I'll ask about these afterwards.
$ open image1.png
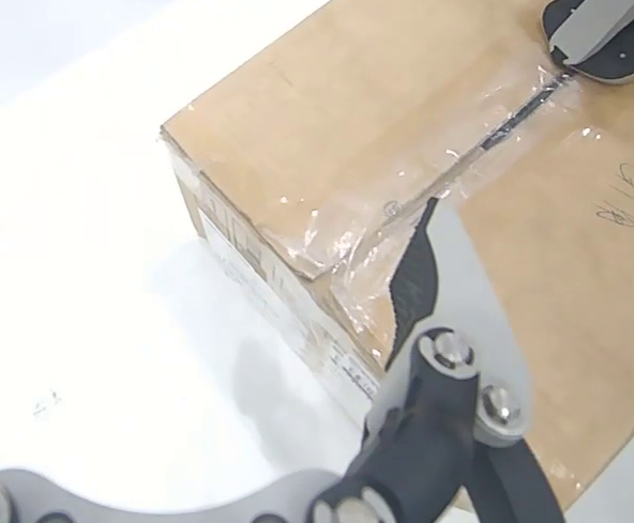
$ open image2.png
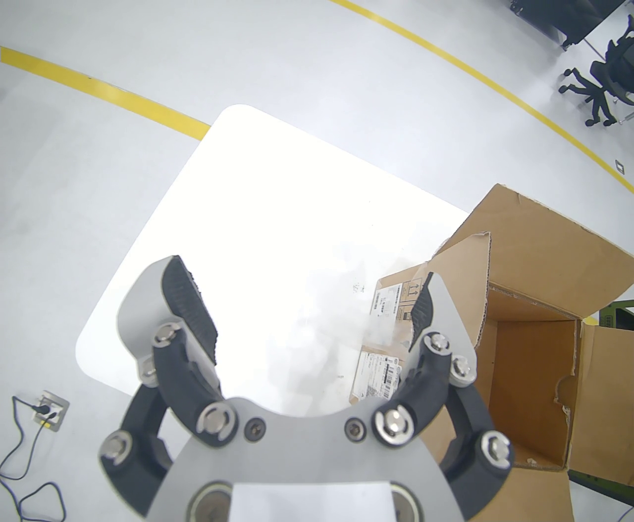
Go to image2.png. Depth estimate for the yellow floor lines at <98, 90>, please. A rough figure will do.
1.07 m
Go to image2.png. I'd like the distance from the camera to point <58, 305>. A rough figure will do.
0.86 m
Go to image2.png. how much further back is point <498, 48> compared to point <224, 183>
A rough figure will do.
1.33 m
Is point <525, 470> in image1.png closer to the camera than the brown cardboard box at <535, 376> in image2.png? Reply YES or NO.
YES
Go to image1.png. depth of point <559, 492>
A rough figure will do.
0.23 m
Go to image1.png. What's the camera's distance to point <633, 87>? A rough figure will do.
0.30 m
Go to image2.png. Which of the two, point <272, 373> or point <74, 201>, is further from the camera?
Point <74, 201>
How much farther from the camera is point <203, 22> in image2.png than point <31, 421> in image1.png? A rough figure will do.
0.91 m
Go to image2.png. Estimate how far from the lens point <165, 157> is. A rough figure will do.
1.07 m
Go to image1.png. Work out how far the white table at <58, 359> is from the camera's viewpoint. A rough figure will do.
0.37 m
